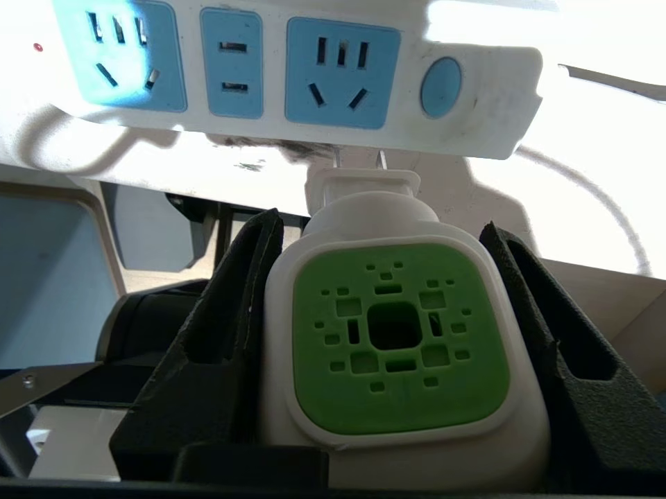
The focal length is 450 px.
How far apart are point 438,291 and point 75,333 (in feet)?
4.102

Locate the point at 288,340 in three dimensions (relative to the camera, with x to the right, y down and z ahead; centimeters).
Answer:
(-0.8, 1.7, 8.4)

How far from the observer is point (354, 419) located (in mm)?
75

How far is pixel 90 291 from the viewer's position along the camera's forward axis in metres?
1.186

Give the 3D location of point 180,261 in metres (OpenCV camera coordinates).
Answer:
(-0.351, 0.027, 1.042)

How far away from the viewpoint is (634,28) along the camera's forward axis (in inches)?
5.94

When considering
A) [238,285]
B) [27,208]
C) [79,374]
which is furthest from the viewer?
[27,208]

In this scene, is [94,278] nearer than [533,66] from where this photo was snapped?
No

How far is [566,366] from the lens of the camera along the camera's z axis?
8.2cm

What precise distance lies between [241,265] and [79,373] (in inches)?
13.58

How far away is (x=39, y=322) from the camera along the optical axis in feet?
3.307

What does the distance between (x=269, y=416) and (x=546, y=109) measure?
15.6 centimetres

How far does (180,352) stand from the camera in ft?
0.281

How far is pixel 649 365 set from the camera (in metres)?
1.400

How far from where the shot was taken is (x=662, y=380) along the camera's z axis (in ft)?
4.439

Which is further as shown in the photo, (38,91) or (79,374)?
(79,374)

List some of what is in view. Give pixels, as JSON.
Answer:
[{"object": "power strip", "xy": [296, 76]}]
